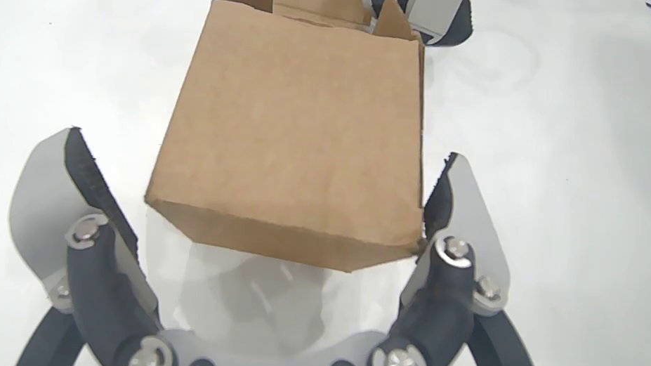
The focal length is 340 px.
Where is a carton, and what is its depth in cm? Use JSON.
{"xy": [296, 128], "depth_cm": 10.9}
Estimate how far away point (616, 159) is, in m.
0.21
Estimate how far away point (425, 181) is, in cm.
19.2
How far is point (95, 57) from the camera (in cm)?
20.8
